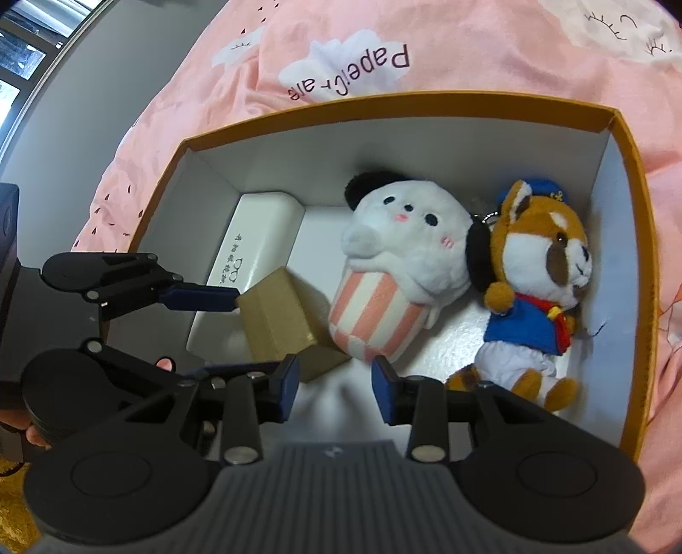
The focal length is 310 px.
Question: Distance from point (459, 173) to point (356, 289) (metres)?
Answer: 0.091

Question: What is the depth value of point (339, 409) (metres)?
Answer: 0.218

Question: Camera-to-fox plush range (metres)?
Answer: 0.131

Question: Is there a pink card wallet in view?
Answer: No.

